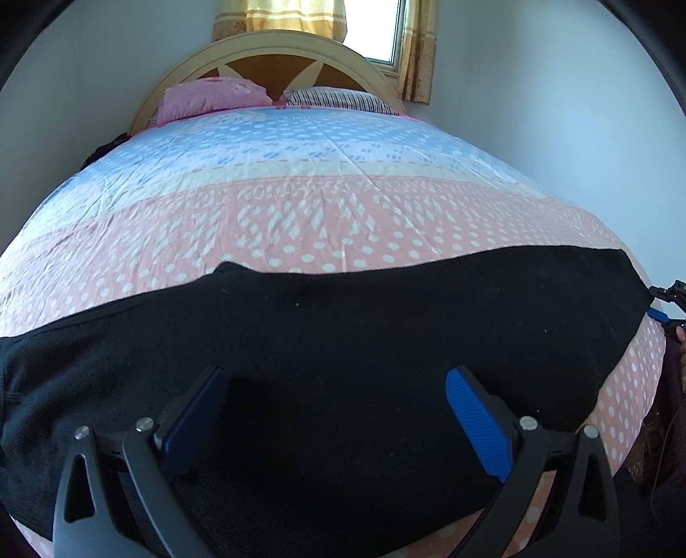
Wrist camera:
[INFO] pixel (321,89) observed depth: 121.1 cm
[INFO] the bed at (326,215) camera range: 25.1 cm
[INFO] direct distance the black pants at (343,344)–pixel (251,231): 14.8 cm
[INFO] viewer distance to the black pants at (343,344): 12.5 cm
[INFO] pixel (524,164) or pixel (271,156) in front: pixel (271,156)
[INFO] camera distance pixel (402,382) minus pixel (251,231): -10.8 cm
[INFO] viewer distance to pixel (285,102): 117.8 cm
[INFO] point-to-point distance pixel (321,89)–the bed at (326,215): 148.6 cm
